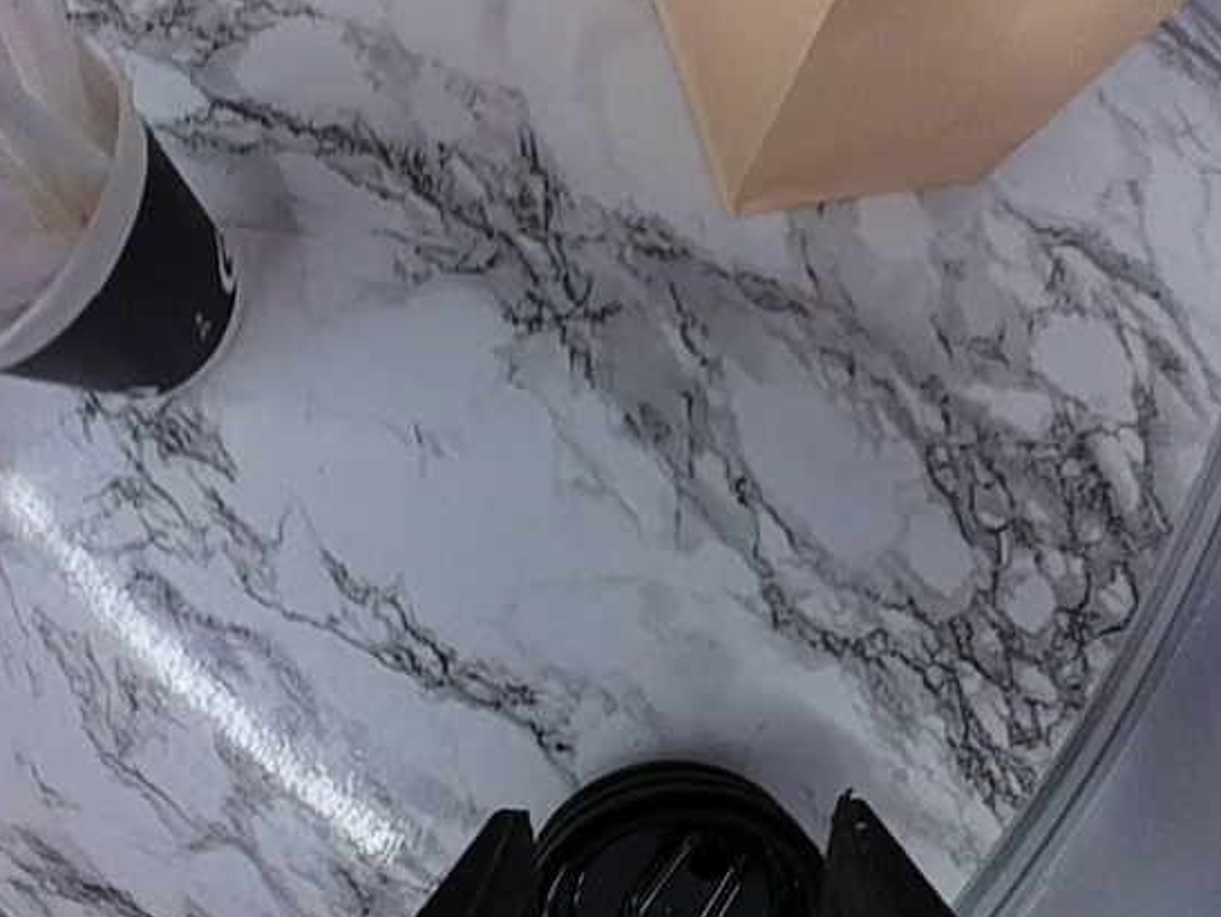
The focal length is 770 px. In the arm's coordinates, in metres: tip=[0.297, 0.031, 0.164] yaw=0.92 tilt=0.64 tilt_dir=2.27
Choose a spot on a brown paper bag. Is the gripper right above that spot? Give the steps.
Brown paper bag: pixel (857, 59)
Going straight down, the gripper lands at: (601, 695)
Gap right in the image ~ 0.051 m
Gap up in the image ~ 0.157 m
Image right, in the arm's axes = (cos(yaw), sin(yaw)) = (cos(0.92), sin(0.92)) = (0.606, 0.796)
Image up, in the arm's axes = (-sin(yaw), cos(yaw)) = (-0.796, 0.606)
Move = gap right * image right + gap up * image up = 0.051 * (0.606, 0.796) + 0.157 * (-0.796, 0.606) = (-0.094, 0.136) m
Goal = tip + move = (0.297, 0.031) + (-0.094, 0.136) = (0.203, 0.167) m
Distance to move = sqrt((-0.094)**2 + 0.136**2) = 0.165 m
Lined up (within 0.02 m)? 0.165 >= 0.02, so no
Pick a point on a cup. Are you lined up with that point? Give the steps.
Cup: pixel (137, 314)
Going straight down, the gripper lands at: (601, 695)
Gap right in the image ~ -0.125 m
Gap up in the image ~ 0.098 m
Image right, in the arm's axes = (cos(yaw), sin(yaw)) = (cos(0.92), sin(0.92)) = (0.606, 0.796)
Image up, in the arm's axes = (-sin(yaw), cos(yaw)) = (-0.796, 0.606)
Move = gap right * image right + gap up * image up = -0.125 * (0.606, 0.796) + 0.098 * (-0.796, 0.606) = (-0.154, -0.040) m
Goal = tip + move = (0.297, 0.031) + (-0.154, -0.040) = (0.143, -0.009) m
Distance to move = sqrt((-0.154)**2 + (-0.040)**2) = 0.159 m
Lined up (within 0.02 m)? 0.159 >= 0.02, so no
